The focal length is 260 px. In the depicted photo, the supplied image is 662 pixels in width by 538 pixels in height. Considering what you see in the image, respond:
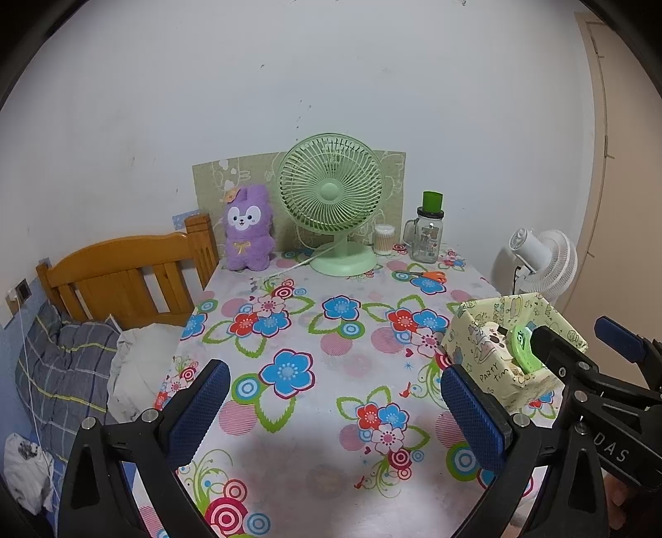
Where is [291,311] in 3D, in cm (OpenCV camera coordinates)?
(-8.3, 4.2, 48.9)

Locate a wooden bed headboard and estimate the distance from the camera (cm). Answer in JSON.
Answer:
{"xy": [124, 273], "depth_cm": 63.3}

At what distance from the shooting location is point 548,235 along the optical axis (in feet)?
2.22

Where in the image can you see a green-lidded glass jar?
[428, 236]

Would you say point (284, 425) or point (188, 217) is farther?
point (188, 217)

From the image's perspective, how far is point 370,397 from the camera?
1.060 ft

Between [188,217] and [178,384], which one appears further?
[188,217]

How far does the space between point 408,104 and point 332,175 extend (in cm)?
38.1

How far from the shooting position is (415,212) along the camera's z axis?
2.370 ft

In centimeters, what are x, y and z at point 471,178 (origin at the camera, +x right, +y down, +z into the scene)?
(44.1, -35.6, 67.5)

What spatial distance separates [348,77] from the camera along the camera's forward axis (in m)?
0.49

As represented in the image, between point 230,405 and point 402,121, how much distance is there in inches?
29.59

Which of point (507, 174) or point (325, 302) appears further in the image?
point (507, 174)

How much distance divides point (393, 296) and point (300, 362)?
9.79 inches

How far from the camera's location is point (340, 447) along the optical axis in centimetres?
26.3

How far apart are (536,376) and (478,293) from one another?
1.119 ft

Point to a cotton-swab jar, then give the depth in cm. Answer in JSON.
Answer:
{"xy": [384, 239], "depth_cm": 66.8}

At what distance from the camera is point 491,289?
535mm

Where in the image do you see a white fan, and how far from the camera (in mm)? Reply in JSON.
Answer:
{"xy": [542, 260], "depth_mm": 650}

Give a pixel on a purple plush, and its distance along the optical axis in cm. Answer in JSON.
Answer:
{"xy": [248, 227], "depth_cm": 58.2}

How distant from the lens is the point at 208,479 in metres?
0.21

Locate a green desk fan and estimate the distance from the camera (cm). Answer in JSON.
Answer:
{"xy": [331, 207], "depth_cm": 46.9}

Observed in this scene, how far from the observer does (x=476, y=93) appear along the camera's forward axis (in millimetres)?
517
